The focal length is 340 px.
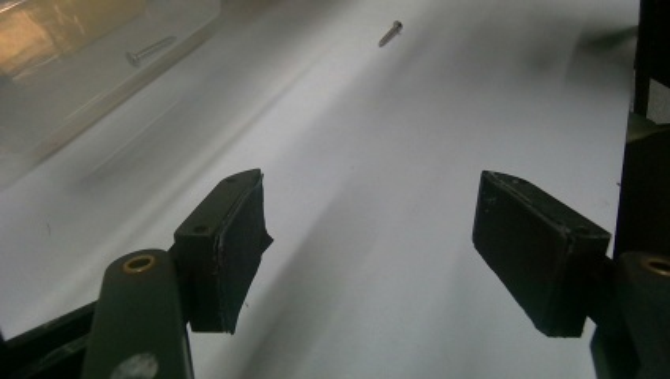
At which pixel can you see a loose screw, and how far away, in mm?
[389,32], 231 mm

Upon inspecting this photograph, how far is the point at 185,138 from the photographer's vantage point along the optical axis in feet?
0.542

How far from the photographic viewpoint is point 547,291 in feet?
0.219

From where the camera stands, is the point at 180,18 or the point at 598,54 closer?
the point at 180,18

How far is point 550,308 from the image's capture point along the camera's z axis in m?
0.066

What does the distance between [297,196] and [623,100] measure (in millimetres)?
247

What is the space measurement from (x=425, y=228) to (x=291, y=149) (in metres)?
0.076

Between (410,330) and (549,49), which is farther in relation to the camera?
(549,49)

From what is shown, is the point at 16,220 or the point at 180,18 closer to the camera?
the point at 16,220

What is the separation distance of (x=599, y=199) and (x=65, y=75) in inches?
11.56

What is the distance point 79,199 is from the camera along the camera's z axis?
0.465ft

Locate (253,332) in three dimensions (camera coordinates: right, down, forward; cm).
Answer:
(-3.1, 5.4, 12.9)

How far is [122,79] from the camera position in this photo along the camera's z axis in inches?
6.89

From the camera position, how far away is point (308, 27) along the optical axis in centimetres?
22.0

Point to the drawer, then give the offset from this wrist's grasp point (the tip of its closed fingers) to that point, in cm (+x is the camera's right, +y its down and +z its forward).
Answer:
(71,71), offset (-14.3, -6.2, 6.0)

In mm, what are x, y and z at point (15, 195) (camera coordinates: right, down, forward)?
(-130, 2, 138)

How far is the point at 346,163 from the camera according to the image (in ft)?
0.570

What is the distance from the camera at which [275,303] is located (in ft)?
0.445

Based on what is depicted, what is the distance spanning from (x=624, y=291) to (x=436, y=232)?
10.6 centimetres
